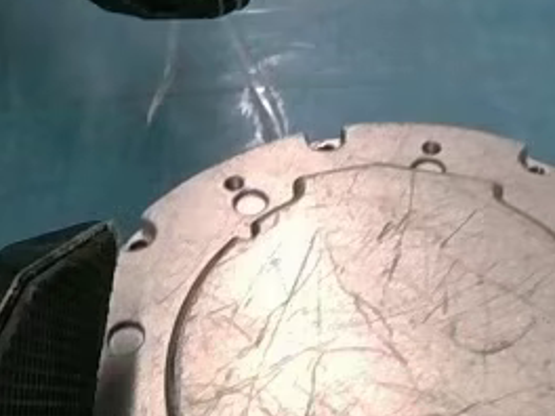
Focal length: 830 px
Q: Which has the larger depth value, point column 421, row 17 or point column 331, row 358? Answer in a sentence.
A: In terms of distance to the camera, between point column 421, row 17 and point column 331, row 358 the larger belongs to point column 421, row 17.
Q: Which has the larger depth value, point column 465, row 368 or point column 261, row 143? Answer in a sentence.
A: In terms of distance to the camera, between point column 465, row 368 and point column 261, row 143 the larger belongs to point column 261, row 143.
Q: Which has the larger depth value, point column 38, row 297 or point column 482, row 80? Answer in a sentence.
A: In terms of distance to the camera, between point column 38, row 297 and point column 482, row 80 the larger belongs to point column 482, row 80.
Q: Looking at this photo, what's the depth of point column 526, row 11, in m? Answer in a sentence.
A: Point column 526, row 11 appears at a camera distance of 0.223 metres.
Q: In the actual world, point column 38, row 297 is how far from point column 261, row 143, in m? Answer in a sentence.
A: The distance from point column 38, row 297 to point column 261, row 143 is 0.119 metres.
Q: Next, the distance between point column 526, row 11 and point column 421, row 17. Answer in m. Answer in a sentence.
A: The segment joining point column 526, row 11 and point column 421, row 17 has a length of 0.029 metres.
